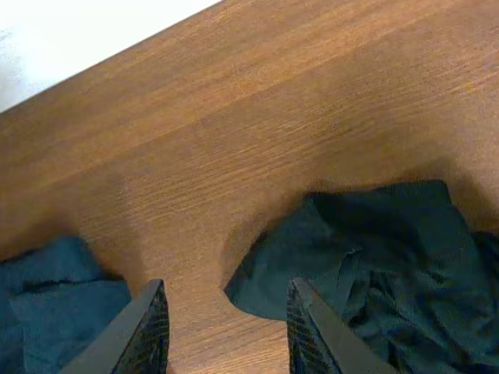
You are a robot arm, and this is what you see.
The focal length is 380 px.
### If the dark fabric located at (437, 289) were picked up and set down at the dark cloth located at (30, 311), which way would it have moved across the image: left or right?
left

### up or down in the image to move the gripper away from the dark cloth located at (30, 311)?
up

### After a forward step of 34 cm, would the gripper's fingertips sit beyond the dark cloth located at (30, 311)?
yep

